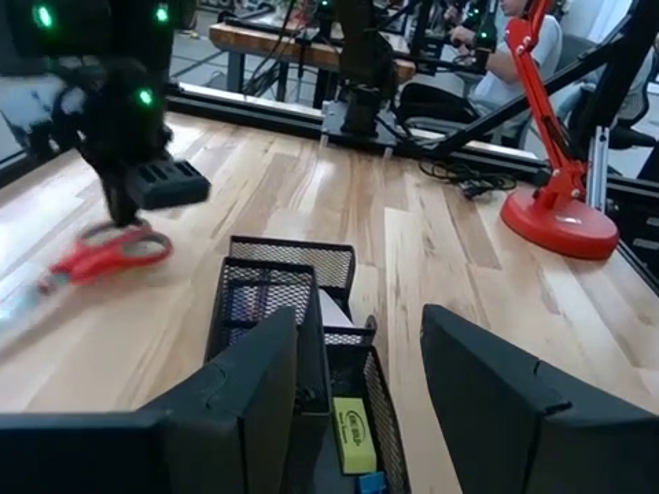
depth at the spot at [181, 324]: 34 cm.
estimated 3D distance, the spot at [181, 324] to the organizer at [288, 280]: 12 cm.
the spot at [544, 336] range from camera: 41 cm.
the organizer at [288, 280] z distance from camera: 27 cm.
the spot at [537, 387]–the spot at [170, 364] distance: 29 cm.
the spot at [418, 349] depth from viewpoint: 36 cm.
